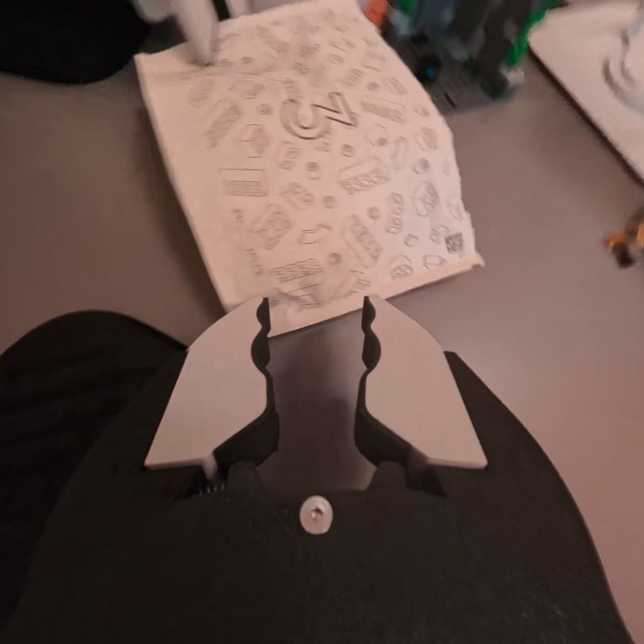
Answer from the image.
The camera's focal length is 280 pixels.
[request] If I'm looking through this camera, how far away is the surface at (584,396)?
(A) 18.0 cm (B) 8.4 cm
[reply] A
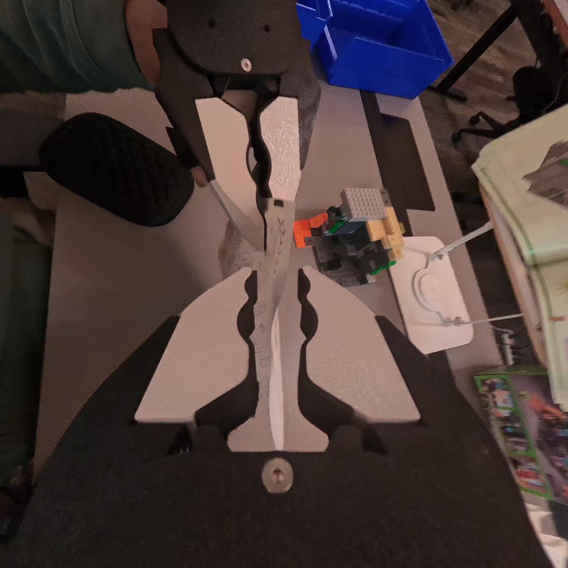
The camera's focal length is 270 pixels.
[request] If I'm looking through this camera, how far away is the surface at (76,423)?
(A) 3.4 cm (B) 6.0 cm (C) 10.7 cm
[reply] B
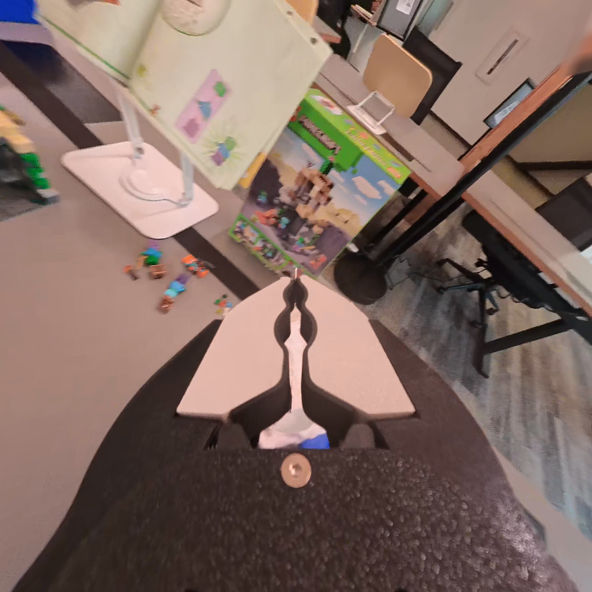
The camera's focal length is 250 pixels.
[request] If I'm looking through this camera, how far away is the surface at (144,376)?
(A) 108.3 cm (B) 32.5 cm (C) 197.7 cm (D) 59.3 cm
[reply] B
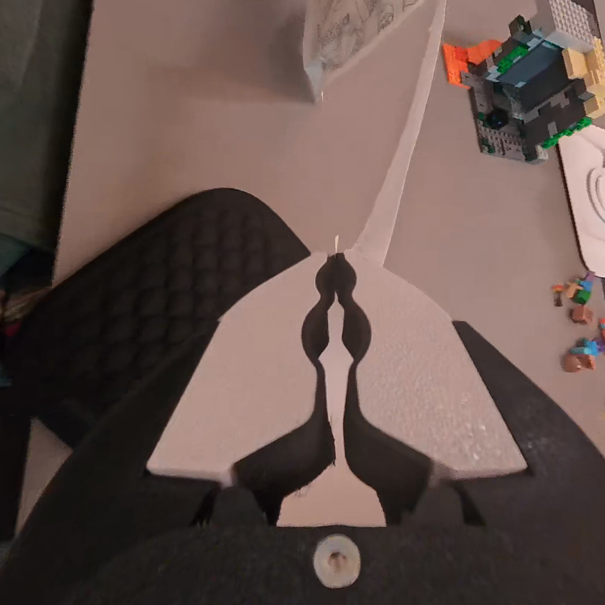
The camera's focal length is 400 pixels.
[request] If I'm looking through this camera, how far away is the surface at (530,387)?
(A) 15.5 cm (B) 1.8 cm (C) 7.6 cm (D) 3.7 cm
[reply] C
